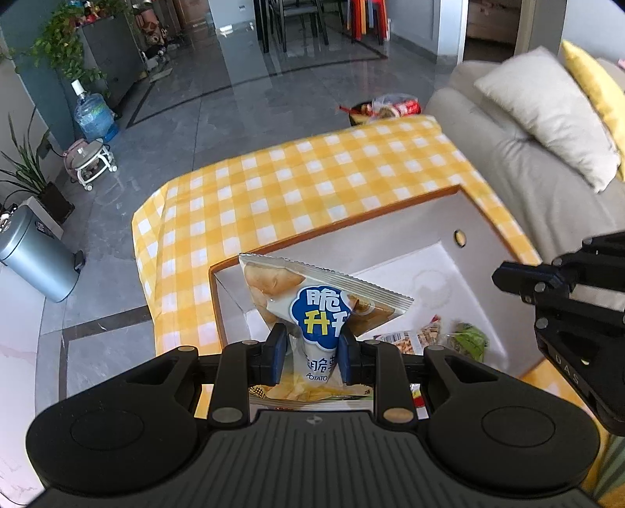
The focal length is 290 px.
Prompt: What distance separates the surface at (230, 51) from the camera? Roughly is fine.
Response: 237 cm

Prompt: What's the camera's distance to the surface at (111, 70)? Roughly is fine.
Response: 163 cm

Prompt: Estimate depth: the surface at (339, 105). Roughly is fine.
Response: 141 cm

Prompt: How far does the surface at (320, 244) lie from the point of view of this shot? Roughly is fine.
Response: 30 cm

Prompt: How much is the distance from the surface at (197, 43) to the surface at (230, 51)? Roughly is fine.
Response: 130 cm

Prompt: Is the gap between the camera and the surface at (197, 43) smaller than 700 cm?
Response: yep

